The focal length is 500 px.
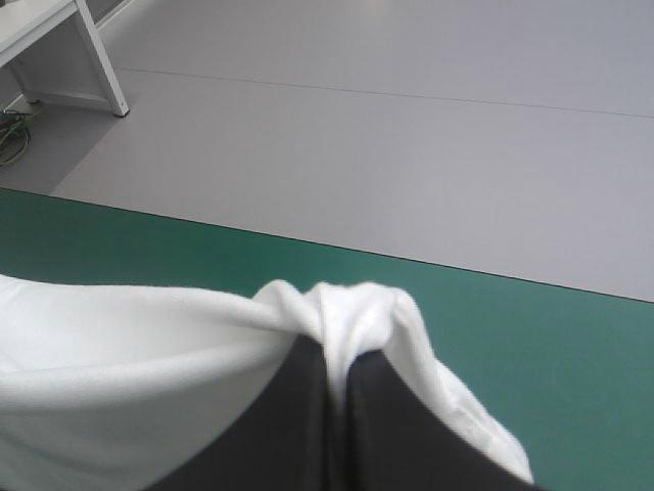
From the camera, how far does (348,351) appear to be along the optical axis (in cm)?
10.0

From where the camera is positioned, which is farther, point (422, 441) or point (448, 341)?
point (448, 341)

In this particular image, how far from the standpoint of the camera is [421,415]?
0.257 feet

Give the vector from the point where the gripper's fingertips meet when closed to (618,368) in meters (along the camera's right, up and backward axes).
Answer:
(0.318, -0.128, -0.433)

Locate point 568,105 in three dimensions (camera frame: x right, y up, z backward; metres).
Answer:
(0.444, 0.212, -0.933)

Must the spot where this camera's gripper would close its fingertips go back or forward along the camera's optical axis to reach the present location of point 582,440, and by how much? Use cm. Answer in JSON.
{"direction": "forward", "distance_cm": 38.8}

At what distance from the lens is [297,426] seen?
0.075 meters

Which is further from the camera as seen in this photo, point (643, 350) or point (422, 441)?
point (643, 350)

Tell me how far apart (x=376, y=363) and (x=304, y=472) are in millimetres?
35

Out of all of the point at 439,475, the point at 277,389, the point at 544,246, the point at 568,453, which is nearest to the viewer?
the point at 439,475

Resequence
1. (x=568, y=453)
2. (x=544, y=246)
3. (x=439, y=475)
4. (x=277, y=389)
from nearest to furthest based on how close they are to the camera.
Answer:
1. (x=439, y=475)
2. (x=277, y=389)
3. (x=568, y=453)
4. (x=544, y=246)

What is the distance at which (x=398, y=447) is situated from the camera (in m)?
0.069

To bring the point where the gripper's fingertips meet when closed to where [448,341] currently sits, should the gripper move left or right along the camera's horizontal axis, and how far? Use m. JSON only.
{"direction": "right", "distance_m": 0.141}

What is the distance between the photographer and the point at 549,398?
0.541m

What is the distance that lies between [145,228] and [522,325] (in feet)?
1.730

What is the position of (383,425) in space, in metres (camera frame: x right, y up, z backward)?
(0.009, -0.030, -0.075)

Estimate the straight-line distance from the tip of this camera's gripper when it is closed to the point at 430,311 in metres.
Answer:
0.516

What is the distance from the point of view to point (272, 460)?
0.066 meters

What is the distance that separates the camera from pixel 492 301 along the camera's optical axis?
62.3 centimetres

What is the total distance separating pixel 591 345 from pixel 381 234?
300mm

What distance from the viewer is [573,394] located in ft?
1.778

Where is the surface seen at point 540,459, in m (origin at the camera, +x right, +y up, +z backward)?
(0.210, -0.234, -0.500)

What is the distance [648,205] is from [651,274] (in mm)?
136

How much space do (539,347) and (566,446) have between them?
0.356ft

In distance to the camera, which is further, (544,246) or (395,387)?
(544,246)

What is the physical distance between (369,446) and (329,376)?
28 mm

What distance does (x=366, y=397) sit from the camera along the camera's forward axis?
8.4 cm
